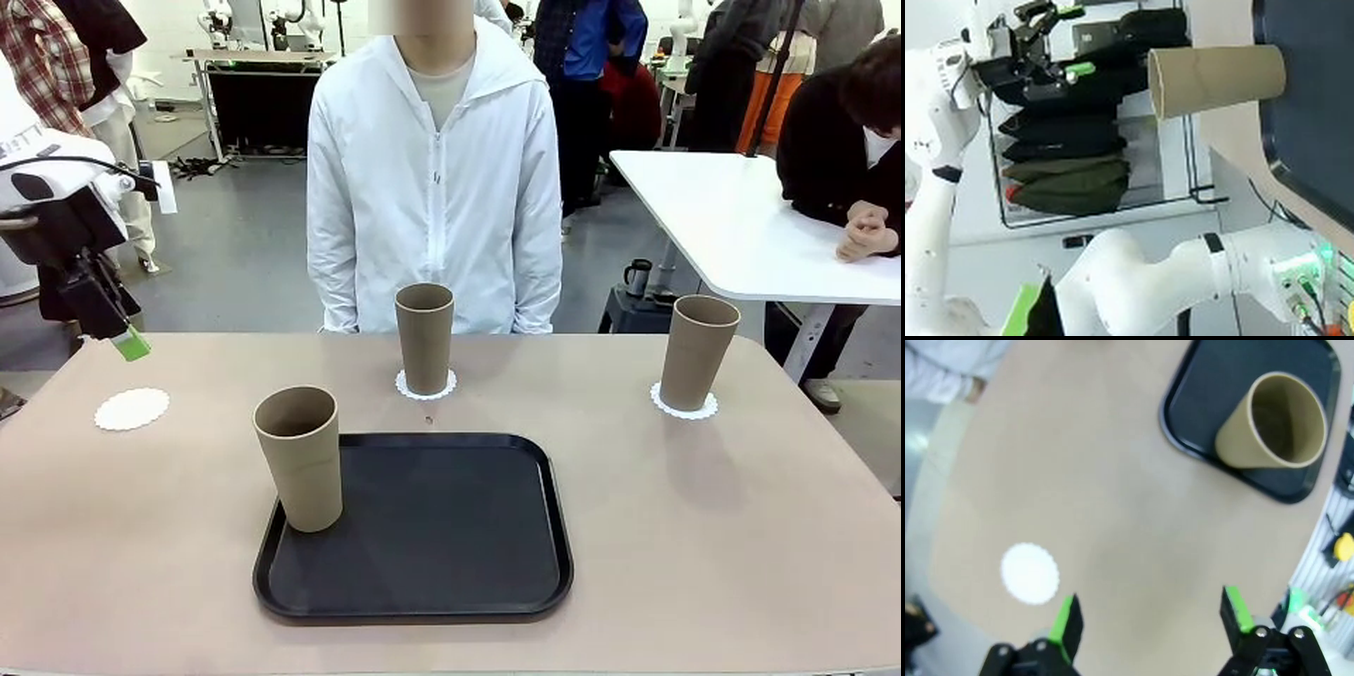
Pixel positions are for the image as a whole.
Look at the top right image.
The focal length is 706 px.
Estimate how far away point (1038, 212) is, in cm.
449.9
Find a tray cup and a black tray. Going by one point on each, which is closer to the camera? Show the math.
Tray cup: pixel (1217, 82), depth: about 82.2 cm
Black tray: pixel (1327, 98), depth: about 74.4 cm
Comparison: 74.4 < 82.2
Answer: black tray
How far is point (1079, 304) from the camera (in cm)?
113.7
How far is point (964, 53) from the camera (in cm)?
92.5
